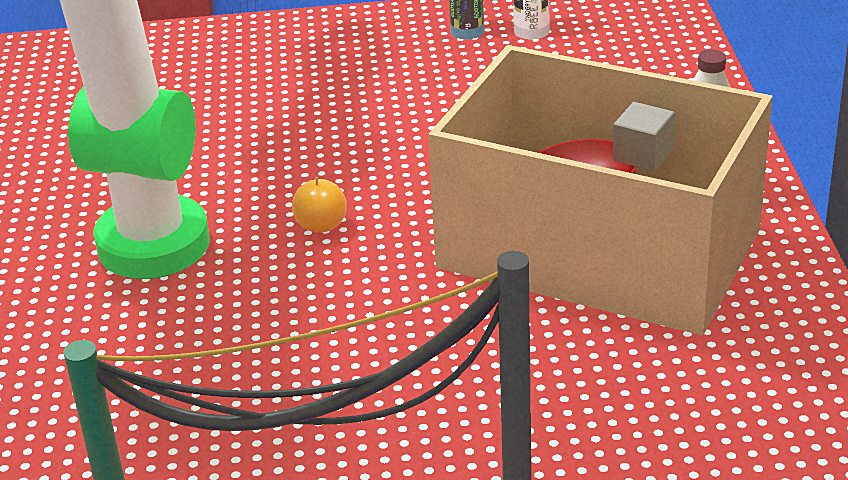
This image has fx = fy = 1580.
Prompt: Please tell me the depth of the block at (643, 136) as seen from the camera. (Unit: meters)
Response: 1.63 metres

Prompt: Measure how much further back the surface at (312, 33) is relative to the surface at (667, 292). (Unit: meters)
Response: 0.57 metres

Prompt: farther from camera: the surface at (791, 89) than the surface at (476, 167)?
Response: yes

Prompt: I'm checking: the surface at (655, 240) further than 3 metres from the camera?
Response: no

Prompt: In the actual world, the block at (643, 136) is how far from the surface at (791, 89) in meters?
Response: 1.90 metres

